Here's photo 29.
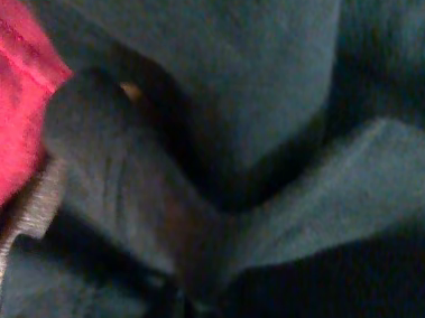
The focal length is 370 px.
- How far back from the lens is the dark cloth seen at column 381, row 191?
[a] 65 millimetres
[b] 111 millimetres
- b
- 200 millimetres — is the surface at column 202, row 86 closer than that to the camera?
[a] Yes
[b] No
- a
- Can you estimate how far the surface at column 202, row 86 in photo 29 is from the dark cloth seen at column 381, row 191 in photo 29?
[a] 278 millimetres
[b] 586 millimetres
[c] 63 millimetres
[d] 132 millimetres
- c
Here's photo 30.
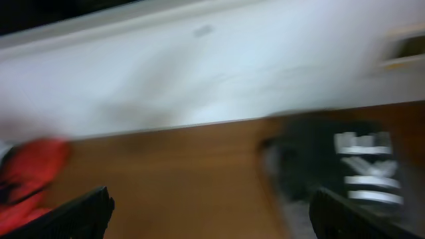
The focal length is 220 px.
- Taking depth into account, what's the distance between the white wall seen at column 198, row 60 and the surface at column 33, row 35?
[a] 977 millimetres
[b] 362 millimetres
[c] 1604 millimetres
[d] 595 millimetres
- b
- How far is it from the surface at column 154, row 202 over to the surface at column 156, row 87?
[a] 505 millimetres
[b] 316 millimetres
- b
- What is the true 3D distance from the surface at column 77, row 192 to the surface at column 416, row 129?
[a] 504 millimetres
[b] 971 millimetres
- b
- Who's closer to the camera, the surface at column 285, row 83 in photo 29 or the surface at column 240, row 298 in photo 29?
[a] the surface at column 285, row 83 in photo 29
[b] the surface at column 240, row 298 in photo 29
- b
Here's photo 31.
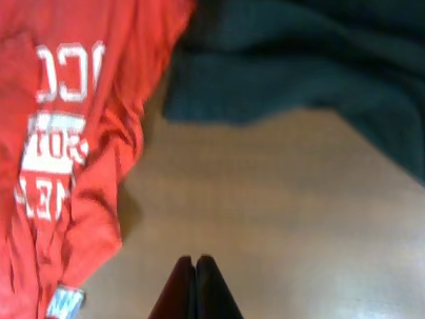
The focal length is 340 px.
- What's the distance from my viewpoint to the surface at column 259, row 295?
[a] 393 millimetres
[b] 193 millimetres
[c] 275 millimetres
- a
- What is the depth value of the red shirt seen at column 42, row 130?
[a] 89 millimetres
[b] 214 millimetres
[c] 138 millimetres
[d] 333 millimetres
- d
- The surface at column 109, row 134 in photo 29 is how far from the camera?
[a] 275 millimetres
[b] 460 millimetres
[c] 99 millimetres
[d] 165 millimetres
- c
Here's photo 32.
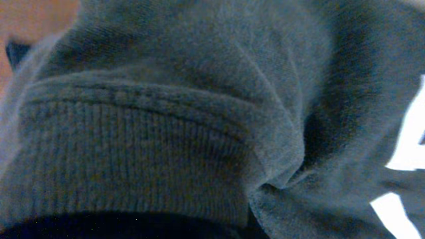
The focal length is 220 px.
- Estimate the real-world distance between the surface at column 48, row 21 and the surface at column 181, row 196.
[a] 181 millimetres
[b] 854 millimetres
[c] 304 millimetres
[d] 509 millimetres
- a
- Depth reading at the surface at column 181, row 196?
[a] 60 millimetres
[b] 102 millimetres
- a
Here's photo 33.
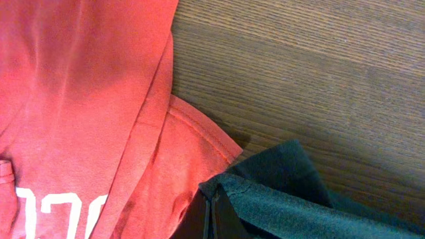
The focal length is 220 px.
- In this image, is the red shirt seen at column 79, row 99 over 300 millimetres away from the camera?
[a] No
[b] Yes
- a
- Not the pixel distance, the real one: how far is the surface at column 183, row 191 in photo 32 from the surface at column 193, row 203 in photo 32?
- 4 millimetres
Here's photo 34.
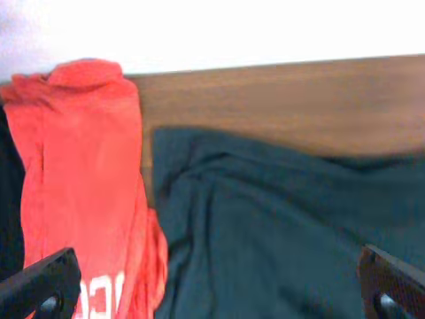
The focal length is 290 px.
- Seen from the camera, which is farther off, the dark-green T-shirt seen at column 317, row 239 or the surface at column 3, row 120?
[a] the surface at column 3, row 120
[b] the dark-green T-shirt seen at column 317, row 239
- a
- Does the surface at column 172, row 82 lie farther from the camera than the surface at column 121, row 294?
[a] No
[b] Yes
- b
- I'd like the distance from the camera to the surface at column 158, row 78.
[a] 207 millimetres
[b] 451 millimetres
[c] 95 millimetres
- b
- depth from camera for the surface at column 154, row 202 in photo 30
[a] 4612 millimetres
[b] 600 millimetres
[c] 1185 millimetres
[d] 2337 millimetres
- b
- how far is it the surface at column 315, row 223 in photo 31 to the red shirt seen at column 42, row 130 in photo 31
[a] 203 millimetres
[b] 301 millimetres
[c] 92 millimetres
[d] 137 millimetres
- b
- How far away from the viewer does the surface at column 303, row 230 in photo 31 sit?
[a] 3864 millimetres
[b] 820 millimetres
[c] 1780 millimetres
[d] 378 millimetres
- d
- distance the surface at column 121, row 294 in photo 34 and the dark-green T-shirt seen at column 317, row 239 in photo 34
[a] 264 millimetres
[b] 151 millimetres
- a
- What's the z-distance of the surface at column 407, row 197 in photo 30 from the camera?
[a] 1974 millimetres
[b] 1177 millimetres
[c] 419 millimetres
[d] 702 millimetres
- c
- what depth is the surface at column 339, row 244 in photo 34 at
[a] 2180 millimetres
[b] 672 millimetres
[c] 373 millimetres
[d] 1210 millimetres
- c
